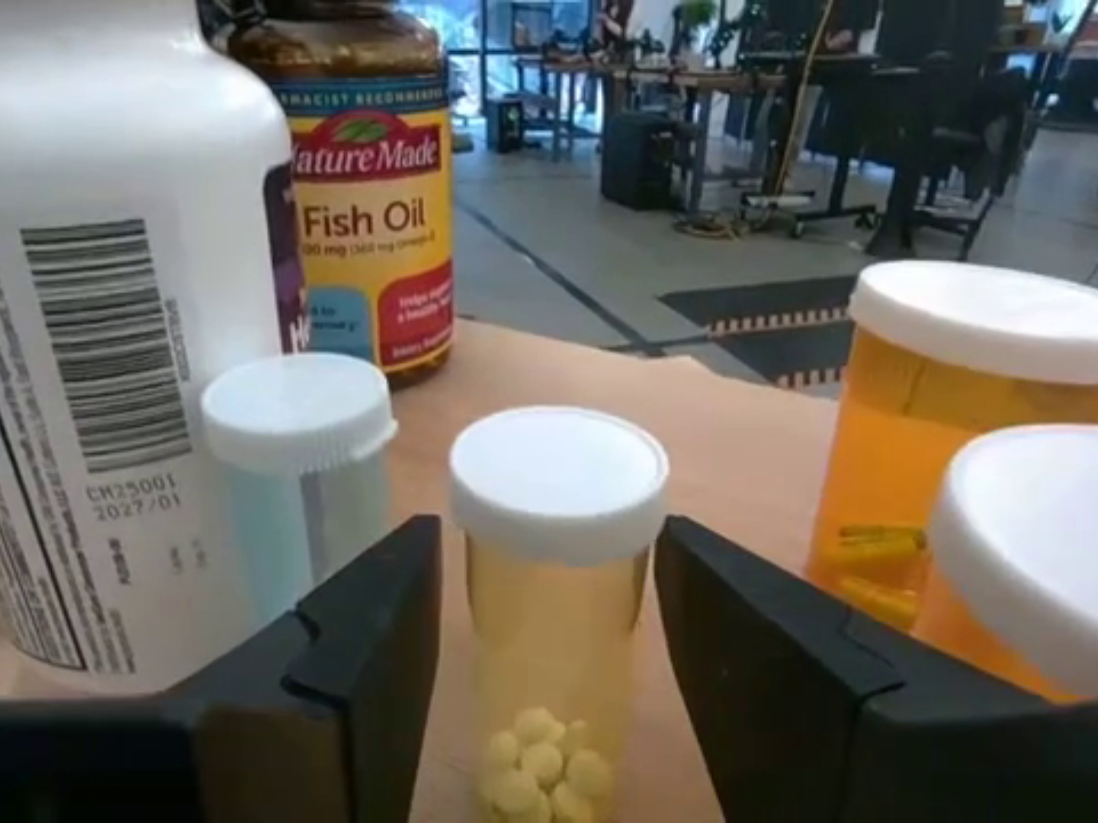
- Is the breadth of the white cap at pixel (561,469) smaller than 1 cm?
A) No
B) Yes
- A
